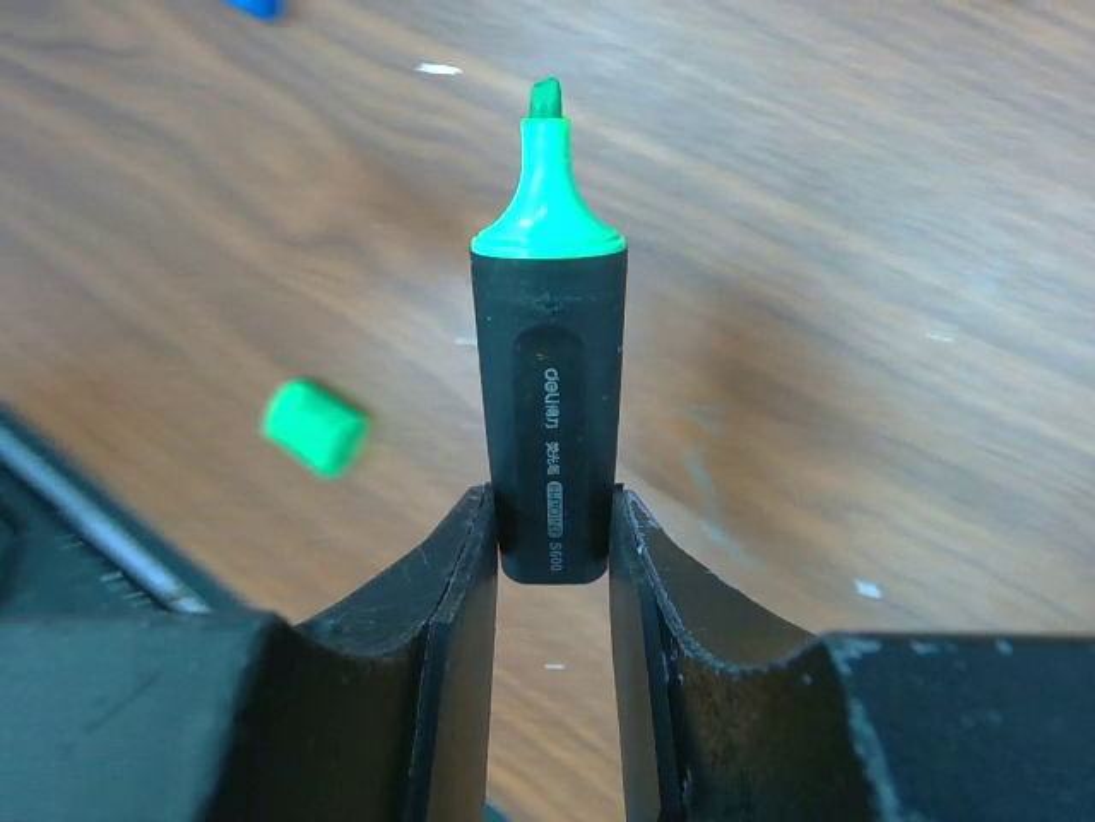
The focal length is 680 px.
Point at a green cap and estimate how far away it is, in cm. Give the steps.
Pixel: (313, 423)
Edges: (272, 397), (356, 453)
Size in the image = √((356 - 272)² + (453 - 397)²) = 101 px
Actual size ≈ 3.7 cm
Depth = focal length · actual size / size in the image = 680 · 3.7 / 101 = 24.9 cm
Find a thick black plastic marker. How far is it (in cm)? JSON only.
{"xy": [550, 264], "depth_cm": 11.1}
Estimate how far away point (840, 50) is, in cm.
18.1
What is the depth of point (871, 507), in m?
0.20
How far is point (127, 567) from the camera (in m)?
0.31
